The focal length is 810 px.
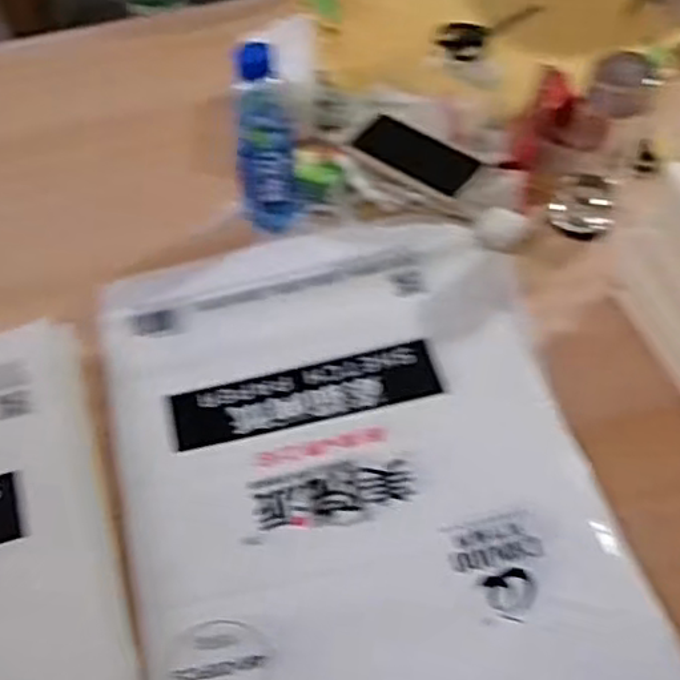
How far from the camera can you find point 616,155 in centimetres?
105.6

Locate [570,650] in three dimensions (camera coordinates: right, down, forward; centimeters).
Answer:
(18.8, 25.5, 64.5)

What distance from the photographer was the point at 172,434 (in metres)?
0.78

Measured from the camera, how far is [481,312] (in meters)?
0.86

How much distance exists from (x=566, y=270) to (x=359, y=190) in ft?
0.82

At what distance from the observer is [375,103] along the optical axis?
1.06 m

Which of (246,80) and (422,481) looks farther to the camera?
(246,80)

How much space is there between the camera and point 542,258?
947mm

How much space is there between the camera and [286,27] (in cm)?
107.2

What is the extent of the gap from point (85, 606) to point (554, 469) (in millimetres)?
436

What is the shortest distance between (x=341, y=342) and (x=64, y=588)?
376 millimetres

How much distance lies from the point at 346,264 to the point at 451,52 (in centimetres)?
37.2

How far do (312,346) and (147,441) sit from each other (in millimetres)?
200

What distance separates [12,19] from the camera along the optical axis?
8.070 feet

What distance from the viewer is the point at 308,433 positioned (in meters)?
0.79

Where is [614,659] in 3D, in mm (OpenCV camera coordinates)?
(222, 260, 640)

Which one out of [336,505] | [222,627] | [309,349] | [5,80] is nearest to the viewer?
[222,627]

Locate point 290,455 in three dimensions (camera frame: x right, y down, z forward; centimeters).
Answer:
(-4.8, 11.4, 77.2)

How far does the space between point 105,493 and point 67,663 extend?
169 mm

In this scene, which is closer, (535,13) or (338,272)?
(338,272)

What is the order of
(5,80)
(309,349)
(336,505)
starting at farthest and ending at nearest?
(5,80) > (309,349) > (336,505)

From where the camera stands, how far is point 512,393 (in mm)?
807
